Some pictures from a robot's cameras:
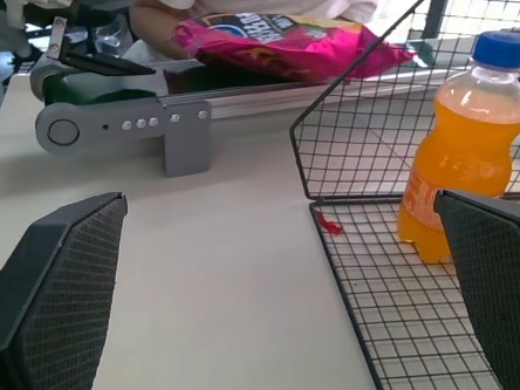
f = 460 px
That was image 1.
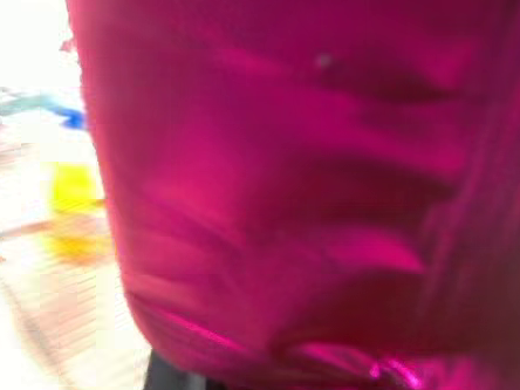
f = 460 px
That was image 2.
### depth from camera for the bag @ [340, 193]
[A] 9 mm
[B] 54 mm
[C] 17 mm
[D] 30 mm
B

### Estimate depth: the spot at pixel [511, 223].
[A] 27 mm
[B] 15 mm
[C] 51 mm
C

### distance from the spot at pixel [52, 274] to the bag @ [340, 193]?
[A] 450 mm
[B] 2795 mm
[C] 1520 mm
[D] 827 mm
A

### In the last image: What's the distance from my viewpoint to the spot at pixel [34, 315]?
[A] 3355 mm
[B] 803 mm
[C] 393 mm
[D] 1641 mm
C

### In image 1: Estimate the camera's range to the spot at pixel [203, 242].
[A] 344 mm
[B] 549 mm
A

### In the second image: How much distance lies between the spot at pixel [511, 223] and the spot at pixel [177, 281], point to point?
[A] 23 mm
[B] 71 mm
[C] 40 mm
C

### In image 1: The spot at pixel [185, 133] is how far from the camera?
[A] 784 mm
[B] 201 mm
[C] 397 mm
C

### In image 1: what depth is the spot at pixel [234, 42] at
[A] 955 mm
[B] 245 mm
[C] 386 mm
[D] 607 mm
C

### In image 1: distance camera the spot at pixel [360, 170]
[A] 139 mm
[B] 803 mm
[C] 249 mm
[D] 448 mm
D

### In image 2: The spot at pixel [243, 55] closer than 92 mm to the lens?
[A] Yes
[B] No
A

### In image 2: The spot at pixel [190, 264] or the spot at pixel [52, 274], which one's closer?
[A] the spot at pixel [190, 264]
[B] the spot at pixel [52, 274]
A

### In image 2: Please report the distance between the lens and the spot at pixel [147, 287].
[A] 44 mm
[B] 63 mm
B

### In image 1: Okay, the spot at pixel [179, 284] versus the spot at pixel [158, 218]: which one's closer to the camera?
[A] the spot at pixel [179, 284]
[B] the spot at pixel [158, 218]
A

